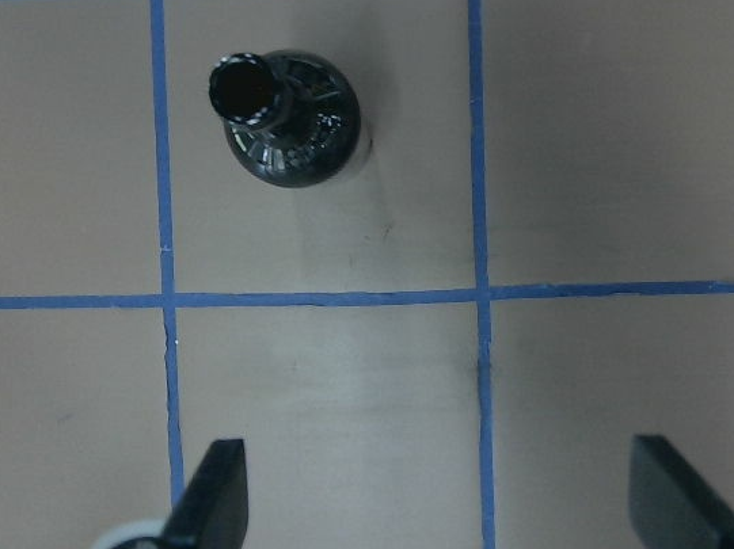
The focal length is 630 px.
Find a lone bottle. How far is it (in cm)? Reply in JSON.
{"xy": [278, 122], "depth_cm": 24.1}
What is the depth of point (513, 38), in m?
0.466
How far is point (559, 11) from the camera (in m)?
0.465
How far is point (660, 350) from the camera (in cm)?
47.5
